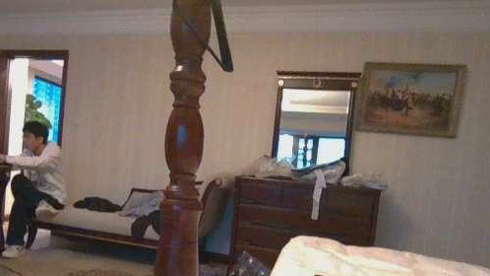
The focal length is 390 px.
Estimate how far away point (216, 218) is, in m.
3.661
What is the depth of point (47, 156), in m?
3.502
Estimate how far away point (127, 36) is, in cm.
417.9
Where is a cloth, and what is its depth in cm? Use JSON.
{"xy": [42, 169], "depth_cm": 349.4}
